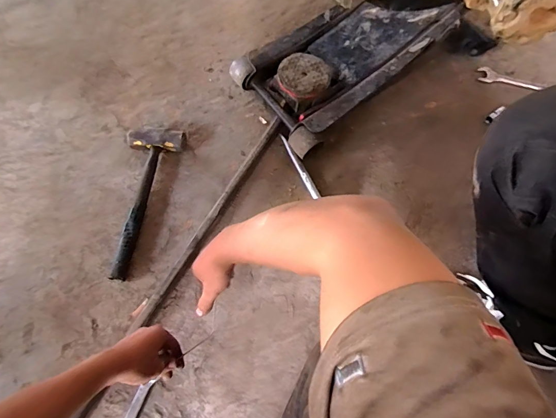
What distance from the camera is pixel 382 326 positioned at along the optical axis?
192 millimetres

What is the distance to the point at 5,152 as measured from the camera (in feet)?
2.354

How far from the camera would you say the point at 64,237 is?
660 mm

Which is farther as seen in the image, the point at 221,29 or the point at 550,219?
the point at 221,29

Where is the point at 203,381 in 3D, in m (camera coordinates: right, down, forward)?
(-0.127, 0.293, 0.604)

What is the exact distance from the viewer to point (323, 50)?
2.496 ft

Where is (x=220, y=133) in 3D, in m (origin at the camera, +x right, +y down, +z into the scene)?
(-0.125, -0.165, 0.751)

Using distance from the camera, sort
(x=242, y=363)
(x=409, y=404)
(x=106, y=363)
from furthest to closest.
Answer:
(x=242, y=363) > (x=106, y=363) > (x=409, y=404)

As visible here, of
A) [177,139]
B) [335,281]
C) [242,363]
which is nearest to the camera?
[335,281]

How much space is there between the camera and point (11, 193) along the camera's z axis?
686 mm

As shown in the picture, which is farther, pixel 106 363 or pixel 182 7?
pixel 182 7

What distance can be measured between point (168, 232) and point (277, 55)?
0.447m

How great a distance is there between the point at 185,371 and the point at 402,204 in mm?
511

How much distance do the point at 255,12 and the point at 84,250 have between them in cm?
70.2

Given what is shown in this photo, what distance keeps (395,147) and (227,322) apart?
1.643ft

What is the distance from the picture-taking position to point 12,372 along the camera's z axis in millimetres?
598

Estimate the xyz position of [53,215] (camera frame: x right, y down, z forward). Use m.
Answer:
(-0.445, 0.012, 0.678)

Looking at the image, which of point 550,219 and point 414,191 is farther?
point 414,191

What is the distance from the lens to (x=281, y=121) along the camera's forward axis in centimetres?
74.8

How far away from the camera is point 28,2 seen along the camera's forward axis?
2.878ft

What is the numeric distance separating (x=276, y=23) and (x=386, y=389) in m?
0.905

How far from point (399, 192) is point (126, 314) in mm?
579

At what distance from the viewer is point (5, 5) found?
88.5 cm
